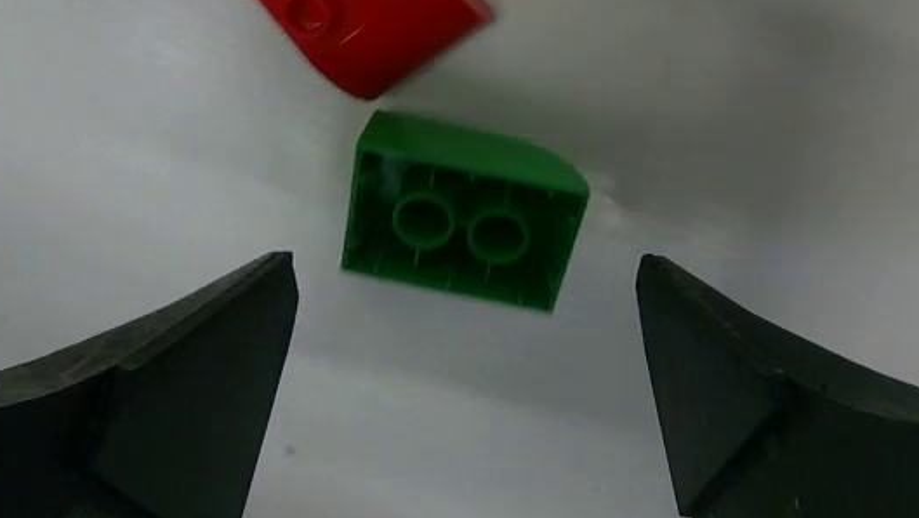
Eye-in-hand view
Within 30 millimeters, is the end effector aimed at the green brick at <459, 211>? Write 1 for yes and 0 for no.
1
